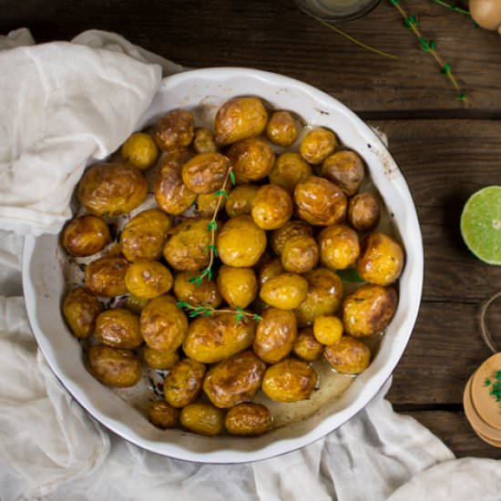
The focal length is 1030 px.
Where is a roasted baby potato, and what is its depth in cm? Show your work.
Pixel: (219, 337)
Endpoints: (183, 347), (255, 327)
Size in pixels = sqrt((255 - 183)^2 + (347 - 327)^2) = 75 px
Actual size: about 5.2 cm
Distance = focal length * actual size / size in pixels = 1030 * 5.2 / 75 = 71.4 cm
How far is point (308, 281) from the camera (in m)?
0.730
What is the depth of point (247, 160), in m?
0.731
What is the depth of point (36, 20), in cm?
81.0
